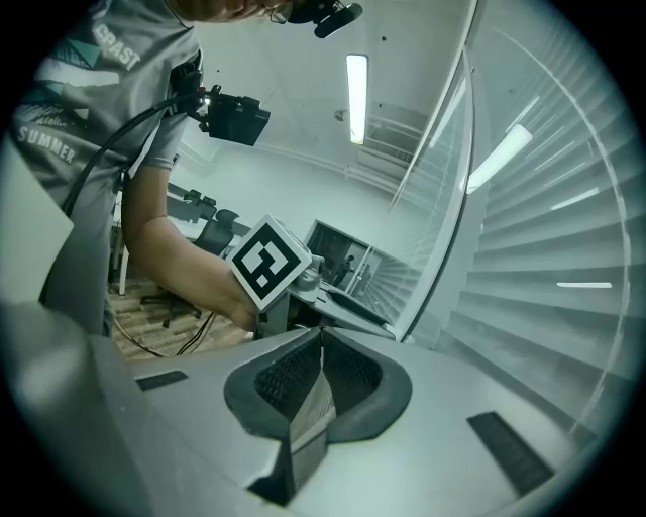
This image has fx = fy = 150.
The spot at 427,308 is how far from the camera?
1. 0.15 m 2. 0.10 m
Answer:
1. 0.15 m
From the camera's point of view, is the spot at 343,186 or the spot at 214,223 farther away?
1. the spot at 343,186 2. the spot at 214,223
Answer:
1. the spot at 343,186
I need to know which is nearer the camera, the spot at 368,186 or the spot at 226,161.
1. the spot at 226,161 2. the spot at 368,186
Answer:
2. the spot at 368,186
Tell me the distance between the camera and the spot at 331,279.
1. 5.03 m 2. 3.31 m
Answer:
2. 3.31 m
